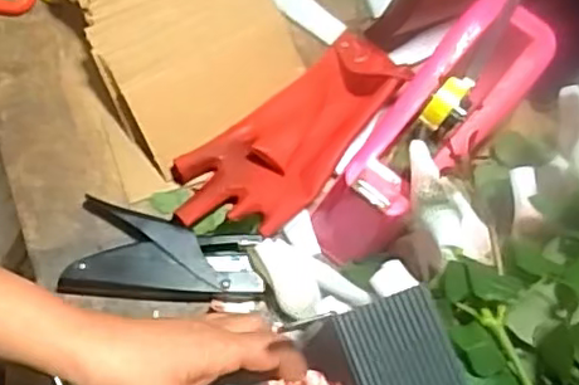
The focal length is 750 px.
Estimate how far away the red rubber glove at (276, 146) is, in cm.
57.5
